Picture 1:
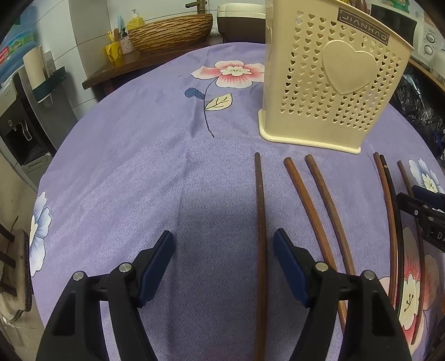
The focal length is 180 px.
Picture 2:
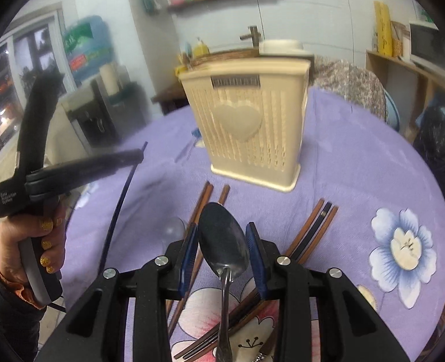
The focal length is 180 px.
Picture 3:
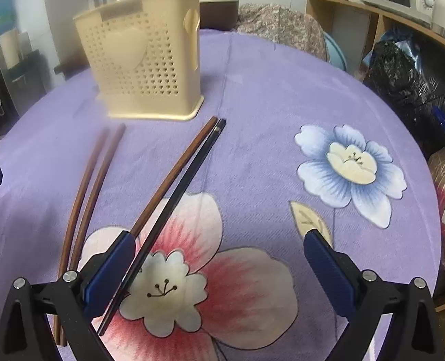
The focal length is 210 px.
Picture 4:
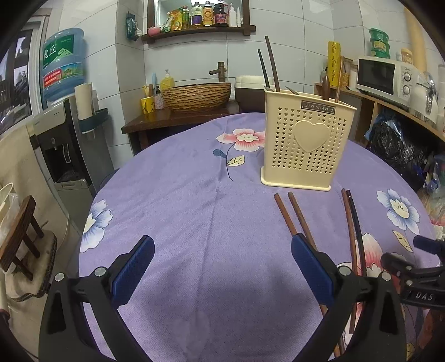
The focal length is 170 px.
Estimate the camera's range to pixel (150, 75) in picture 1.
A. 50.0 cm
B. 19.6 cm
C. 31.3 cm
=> C
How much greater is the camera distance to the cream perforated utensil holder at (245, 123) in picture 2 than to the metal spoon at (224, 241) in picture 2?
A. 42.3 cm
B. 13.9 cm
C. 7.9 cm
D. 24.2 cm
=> C
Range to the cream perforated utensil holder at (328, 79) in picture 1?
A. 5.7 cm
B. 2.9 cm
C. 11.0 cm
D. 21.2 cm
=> C
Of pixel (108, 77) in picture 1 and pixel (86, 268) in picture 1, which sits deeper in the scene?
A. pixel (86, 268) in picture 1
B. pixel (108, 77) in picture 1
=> B
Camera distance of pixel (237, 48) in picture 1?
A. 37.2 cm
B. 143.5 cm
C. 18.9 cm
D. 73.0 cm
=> A
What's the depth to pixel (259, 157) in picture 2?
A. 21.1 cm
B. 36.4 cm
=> A
